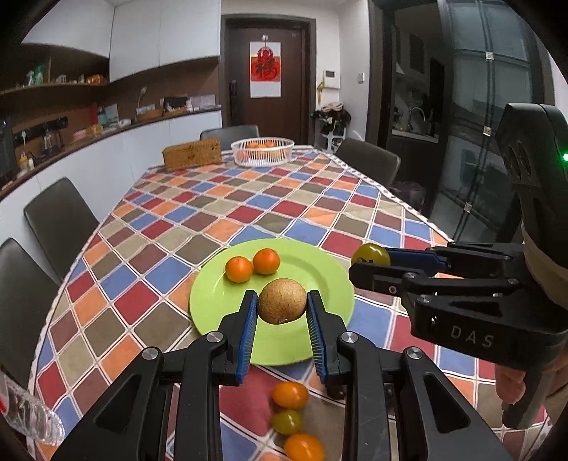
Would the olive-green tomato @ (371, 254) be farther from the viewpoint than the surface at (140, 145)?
No.
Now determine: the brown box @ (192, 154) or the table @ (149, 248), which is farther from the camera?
brown box
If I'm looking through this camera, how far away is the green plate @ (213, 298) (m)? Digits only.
0.278
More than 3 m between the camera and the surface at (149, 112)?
No.
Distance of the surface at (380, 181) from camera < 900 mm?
Yes.
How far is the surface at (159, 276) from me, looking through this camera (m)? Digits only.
0.325
